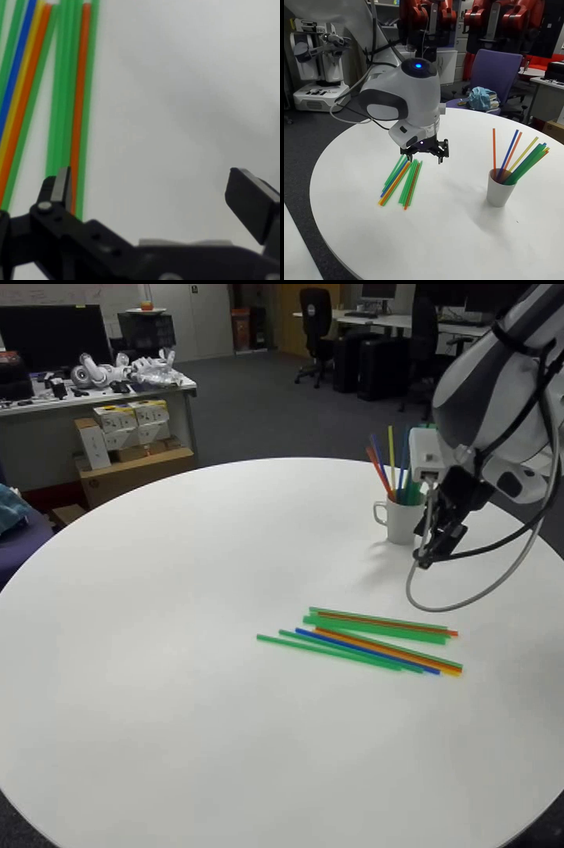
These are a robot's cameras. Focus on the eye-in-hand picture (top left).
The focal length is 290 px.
- Need the closer of the mostly green straws at 63,96 and the surface at 276,30 to the camera. Use a full sentence.
- Comparing the mostly green straws at 63,96 with the surface at 276,30, the nearer to the camera is the mostly green straws at 63,96.
- Need the closer of the surface at 272,235 and the surface at 274,103 to the camera. Use a full sentence.
- Comparing the surface at 272,235 with the surface at 274,103, the nearer to the camera is the surface at 272,235.
- Tell me the distance from the viewpoint to the surface at 93,64. [millimeters] Use a full sentence.
- Along the camera's viewing axis, the surface at 93,64 is 291mm out.
- From this vantage point, how far off is the surface at 25,69, in millimeters? Use a full sentence.
- The depth at the surface at 25,69 is 274mm.
- The surface at 181,176 is less than 500mm from camera, true?
- yes
- is the surface at 8,95 closer than 500mm to the camera
- yes
